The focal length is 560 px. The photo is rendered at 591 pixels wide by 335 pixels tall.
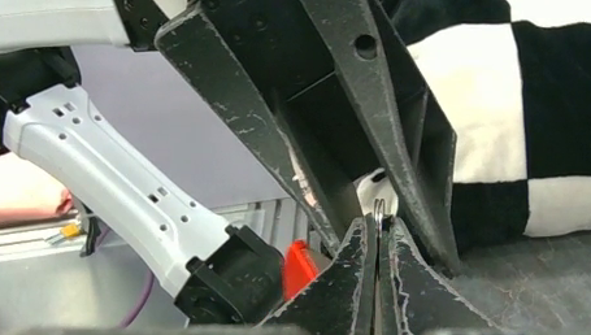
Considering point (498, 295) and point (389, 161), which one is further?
point (498, 295)

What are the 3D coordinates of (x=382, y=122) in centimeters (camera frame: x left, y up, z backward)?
(-2.9, 1.5, -18.3)

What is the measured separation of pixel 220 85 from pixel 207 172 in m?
0.62

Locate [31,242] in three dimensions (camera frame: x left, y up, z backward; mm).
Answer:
(362, -104, -851)

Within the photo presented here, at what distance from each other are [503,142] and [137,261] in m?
0.48

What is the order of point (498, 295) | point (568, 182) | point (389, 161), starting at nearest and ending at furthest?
1. point (389, 161)
2. point (568, 182)
3. point (498, 295)

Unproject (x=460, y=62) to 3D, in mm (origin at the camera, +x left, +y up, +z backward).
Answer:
(-165, 104, -540)

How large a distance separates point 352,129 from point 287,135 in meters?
0.04

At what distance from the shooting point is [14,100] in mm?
476

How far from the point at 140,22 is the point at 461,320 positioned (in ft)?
0.99

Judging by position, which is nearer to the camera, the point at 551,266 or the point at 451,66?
the point at 451,66

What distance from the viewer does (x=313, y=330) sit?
77 millimetres

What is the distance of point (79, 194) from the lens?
0.49 metres

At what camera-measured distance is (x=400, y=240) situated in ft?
0.40

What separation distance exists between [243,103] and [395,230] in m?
0.09

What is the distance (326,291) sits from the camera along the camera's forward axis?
9.3 centimetres

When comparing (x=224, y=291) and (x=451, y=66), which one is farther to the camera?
(x=451, y=66)

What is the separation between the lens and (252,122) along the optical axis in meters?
0.20

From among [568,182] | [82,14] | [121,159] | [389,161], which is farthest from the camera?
[568,182]

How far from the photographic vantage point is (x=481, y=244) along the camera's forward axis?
2.008 feet

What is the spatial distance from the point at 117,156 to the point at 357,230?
0.39 m

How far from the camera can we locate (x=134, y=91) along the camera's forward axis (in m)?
0.77

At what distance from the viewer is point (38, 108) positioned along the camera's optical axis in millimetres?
481
